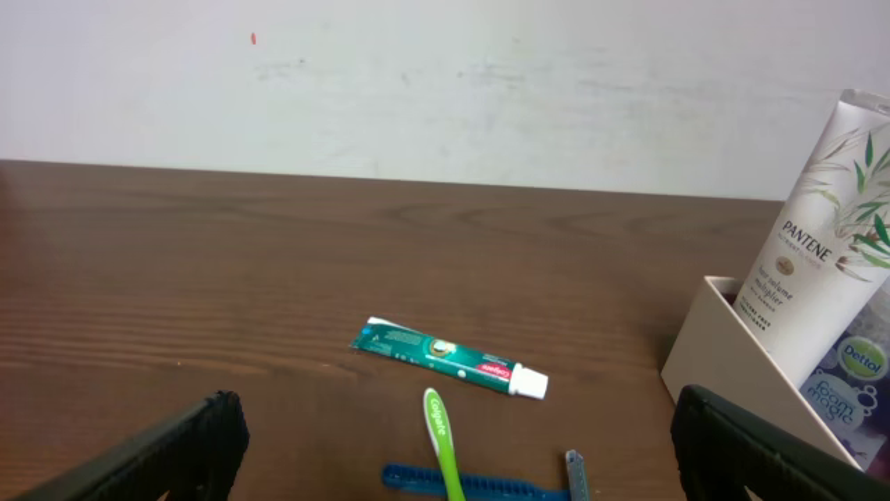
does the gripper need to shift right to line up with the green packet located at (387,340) Nope
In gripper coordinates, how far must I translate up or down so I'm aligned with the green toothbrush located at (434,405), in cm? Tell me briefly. You'd move 14 centimetres down.
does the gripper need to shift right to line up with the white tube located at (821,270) Yep
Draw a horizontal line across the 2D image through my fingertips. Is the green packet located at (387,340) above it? Yep.
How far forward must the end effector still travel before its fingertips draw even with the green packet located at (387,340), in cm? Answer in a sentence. Counting only the direction the gripper points, the green packet located at (387,340) is ahead of the jaw tips by 20 centimetres.
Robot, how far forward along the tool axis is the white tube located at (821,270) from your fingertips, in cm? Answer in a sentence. The forward distance from the fingertips along the gripper's axis to the white tube located at (821,270) is 13 centimetres.
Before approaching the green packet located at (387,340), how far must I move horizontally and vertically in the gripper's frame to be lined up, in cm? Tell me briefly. Move 4 centimetres left and 13 centimetres down.
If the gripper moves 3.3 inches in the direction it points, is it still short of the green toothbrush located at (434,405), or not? Yep
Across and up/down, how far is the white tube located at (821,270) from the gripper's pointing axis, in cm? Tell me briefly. Shift 19 centimetres right and 3 centimetres down.
